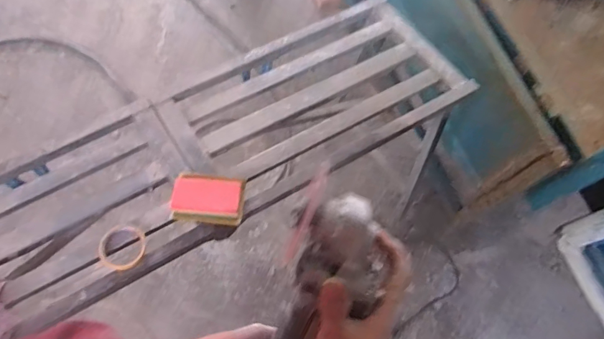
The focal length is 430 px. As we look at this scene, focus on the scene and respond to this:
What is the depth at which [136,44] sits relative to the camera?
189.9cm

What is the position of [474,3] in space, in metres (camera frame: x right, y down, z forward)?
(0.462, -0.451, 1.263)

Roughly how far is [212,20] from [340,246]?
1815mm

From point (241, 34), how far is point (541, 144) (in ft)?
4.463

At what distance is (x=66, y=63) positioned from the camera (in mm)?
1780

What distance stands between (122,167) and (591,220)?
118.0 cm

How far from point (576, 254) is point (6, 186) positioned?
4.751 feet

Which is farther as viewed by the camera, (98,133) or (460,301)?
(460,301)

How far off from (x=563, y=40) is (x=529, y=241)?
0.903 meters

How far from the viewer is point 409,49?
3.759 ft

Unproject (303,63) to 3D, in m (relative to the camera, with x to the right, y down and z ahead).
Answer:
(0.000, -0.261, 1.089)

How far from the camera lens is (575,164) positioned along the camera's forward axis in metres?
1.063

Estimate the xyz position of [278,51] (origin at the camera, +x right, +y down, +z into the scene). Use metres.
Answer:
(-0.064, -0.296, 1.110)

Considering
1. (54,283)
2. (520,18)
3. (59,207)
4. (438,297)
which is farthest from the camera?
(438,297)

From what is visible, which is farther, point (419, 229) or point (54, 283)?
point (419, 229)

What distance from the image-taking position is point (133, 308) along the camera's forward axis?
141.6 centimetres

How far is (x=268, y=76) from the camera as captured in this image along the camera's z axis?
1068 millimetres

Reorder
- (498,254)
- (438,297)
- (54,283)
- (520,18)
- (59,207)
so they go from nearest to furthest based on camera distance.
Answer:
(54,283)
(59,207)
(520,18)
(438,297)
(498,254)

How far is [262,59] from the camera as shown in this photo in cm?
107.5

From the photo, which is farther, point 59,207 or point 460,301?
point 460,301

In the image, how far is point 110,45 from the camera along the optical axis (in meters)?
1.904

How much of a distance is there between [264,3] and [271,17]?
10.8cm

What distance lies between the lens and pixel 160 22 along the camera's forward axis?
1948 mm
